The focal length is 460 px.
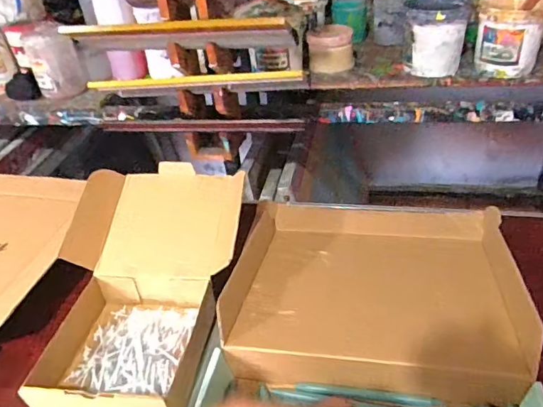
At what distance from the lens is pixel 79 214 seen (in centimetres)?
60.2

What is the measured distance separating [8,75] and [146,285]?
70.1cm

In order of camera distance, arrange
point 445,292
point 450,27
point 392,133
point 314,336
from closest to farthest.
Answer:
point 314,336
point 445,292
point 450,27
point 392,133

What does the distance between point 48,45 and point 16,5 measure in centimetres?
8.5

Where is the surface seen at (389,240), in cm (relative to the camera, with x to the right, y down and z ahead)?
(16.5, 5.2, 64.4)

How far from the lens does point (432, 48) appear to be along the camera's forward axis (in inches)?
32.74

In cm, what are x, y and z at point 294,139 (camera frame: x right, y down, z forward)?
(4.8, -13.3, 95.7)

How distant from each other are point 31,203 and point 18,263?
13.4 cm

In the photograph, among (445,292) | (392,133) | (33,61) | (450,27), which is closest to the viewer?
(445,292)

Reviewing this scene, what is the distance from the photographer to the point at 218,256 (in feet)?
1.853

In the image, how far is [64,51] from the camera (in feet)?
3.073

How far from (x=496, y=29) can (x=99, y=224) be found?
0.721 m

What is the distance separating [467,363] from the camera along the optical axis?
0.446 metres

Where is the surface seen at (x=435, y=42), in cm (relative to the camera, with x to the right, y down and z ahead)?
(29.6, -29.0, 82.5)

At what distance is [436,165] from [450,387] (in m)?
1.272

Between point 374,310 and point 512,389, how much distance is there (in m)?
0.155

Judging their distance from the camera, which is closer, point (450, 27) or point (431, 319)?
point (431, 319)

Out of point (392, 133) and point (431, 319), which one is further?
point (392, 133)

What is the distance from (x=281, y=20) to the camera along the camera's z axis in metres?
0.637

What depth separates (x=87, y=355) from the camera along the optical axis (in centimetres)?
54.2

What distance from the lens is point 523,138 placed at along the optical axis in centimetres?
152.3

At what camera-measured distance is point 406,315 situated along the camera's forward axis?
0.515m

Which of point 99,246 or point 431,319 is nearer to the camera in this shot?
point 431,319
